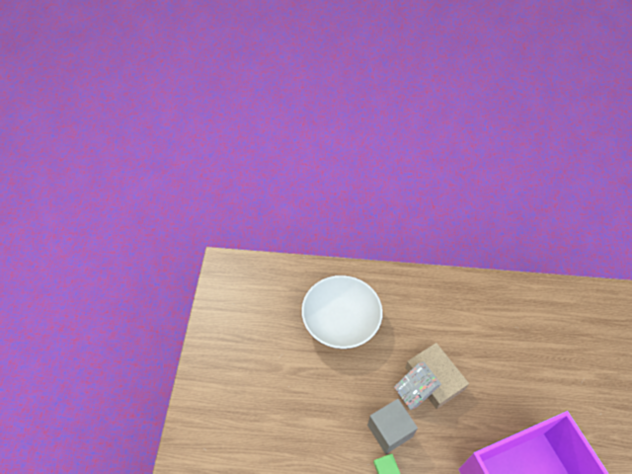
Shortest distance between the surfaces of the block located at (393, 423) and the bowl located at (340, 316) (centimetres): 13 cm
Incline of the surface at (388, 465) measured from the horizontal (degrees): 0 degrees
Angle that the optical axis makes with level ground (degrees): 56 degrees
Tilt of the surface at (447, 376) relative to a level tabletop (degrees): 0 degrees
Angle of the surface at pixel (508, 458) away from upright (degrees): 90 degrees
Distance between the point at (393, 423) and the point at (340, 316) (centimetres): 26 cm
